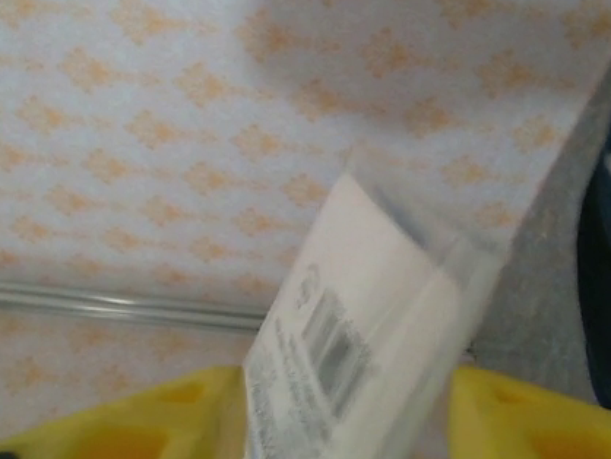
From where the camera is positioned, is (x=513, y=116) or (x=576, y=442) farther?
(x=513, y=116)

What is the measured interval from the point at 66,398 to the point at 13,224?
25.5cm

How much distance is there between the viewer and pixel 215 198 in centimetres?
74.7

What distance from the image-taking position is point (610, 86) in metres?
0.525

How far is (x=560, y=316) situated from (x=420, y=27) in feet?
1.091

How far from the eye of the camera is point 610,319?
349mm

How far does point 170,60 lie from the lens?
592 millimetres

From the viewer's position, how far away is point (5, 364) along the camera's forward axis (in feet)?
2.861

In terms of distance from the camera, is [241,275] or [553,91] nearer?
[553,91]

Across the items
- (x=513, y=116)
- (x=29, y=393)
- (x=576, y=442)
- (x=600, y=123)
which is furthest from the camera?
(x=29, y=393)

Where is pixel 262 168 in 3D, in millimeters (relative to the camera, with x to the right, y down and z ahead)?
(-52, -75, 700)

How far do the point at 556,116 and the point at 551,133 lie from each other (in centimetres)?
2.6

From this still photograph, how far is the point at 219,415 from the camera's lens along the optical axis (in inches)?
3.21

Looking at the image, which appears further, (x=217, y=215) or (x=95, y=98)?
(x=217, y=215)

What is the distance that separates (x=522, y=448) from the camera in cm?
6.7

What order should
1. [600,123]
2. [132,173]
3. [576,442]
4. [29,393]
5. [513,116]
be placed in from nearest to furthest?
[576,442]
[600,123]
[513,116]
[132,173]
[29,393]

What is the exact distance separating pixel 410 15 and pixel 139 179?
0.395 m

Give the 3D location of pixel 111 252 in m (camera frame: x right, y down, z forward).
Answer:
(-0.278, 0.031, 0.851)

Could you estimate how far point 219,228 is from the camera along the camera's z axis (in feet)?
2.604

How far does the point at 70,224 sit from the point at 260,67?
15.25 inches

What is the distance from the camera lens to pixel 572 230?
0.581m

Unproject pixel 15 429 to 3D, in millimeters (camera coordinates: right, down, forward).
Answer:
(-387, 265, 819)

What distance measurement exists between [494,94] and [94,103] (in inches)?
17.27
